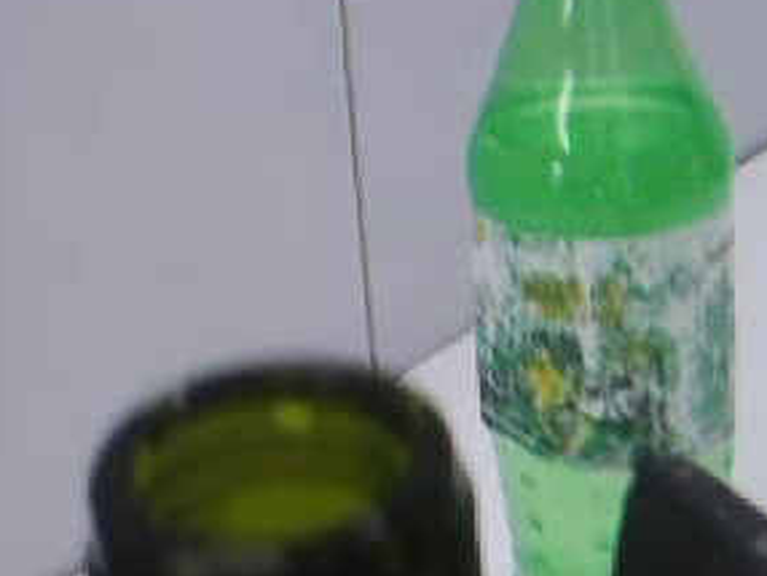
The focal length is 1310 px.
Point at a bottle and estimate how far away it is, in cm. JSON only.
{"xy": [602, 159], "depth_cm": 30.2}
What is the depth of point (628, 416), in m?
0.317
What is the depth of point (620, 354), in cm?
31.3
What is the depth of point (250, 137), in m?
0.493
